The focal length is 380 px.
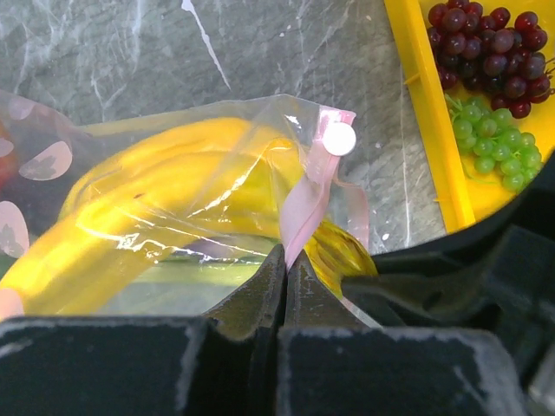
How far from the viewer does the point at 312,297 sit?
0.300 ft

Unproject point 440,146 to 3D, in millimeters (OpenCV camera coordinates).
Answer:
(149, -56, 329)

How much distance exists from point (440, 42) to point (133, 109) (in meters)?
0.29

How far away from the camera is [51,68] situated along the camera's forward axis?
34.1 cm

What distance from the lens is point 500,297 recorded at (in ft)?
0.27

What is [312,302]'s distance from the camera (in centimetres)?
8.8

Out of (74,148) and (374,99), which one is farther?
(374,99)

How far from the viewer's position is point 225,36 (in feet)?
1.18

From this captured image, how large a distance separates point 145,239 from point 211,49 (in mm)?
240

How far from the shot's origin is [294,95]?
1.211 ft

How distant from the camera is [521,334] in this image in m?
0.08

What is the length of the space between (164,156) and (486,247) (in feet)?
0.50

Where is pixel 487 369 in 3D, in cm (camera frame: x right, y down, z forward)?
(1.8, 1.4, 3.0)

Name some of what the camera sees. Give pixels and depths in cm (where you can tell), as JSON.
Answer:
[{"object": "yellow tray", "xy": [426, 113], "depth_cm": 35.8}, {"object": "pink zipper", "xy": [309, 195]}]

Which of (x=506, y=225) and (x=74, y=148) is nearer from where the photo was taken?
(x=506, y=225)

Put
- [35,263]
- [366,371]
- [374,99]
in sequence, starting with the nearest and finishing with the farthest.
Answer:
1. [366,371]
2. [35,263]
3. [374,99]

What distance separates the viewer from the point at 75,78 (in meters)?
0.34

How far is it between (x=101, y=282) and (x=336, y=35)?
0.32 metres
